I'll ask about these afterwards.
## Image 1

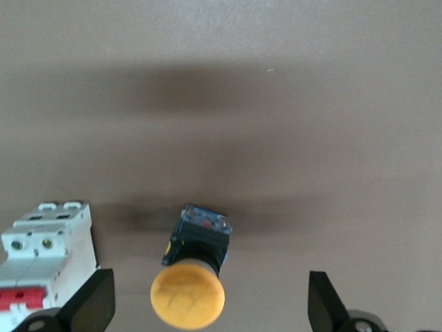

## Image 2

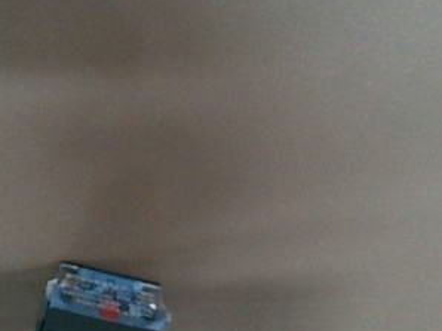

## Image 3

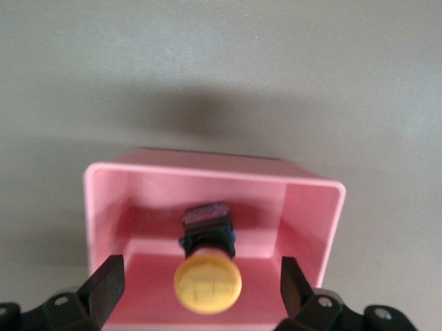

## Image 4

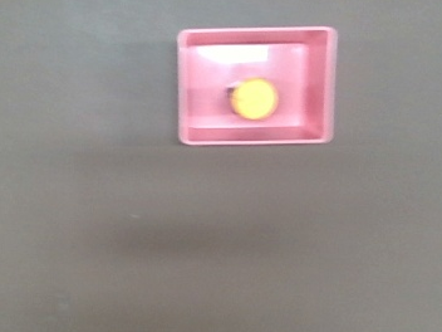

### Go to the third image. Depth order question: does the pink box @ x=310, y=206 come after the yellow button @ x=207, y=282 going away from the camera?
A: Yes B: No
A: Yes

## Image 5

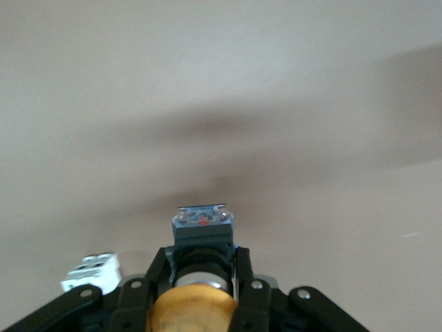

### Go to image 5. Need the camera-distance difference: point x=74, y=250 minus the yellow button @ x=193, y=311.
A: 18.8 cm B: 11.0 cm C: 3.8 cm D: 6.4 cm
A: 18.8 cm

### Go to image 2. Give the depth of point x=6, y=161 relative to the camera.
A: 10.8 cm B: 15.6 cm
B: 15.6 cm

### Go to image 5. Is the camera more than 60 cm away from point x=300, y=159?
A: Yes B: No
B: No

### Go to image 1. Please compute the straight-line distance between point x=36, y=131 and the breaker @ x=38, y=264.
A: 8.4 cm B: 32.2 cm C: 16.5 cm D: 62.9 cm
A: 8.4 cm

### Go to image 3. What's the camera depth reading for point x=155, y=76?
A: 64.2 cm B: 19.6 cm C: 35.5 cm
B: 19.6 cm

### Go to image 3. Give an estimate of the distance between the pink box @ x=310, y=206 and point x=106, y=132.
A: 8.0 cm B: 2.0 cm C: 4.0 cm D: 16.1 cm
D: 16.1 cm

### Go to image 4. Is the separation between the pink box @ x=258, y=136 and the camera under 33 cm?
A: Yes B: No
B: No

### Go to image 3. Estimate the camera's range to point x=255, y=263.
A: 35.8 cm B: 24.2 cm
B: 24.2 cm

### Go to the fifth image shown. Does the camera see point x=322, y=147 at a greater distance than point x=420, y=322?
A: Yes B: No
B: No

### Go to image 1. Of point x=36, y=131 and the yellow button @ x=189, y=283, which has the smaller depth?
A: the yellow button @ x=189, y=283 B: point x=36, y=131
A: the yellow button @ x=189, y=283

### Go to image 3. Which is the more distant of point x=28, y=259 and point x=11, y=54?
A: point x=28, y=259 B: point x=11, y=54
A: point x=28, y=259

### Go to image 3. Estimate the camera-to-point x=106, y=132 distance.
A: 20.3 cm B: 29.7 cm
A: 20.3 cm

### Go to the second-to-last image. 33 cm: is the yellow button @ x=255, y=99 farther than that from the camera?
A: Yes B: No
A: Yes

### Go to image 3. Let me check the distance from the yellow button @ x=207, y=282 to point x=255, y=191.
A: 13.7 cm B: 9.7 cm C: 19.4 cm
B: 9.7 cm

